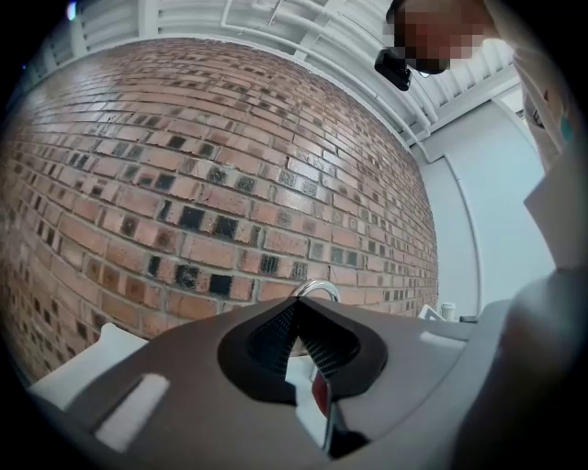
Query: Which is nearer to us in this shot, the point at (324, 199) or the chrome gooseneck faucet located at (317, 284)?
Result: The chrome gooseneck faucet located at (317, 284).
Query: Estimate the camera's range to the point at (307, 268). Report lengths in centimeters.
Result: 36 centimeters.
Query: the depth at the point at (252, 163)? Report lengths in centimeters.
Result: 35 centimeters.
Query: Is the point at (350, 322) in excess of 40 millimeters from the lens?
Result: Yes.
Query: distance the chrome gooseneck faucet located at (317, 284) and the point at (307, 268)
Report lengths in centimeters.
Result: 10 centimeters.
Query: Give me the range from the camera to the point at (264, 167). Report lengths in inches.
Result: 14 inches.
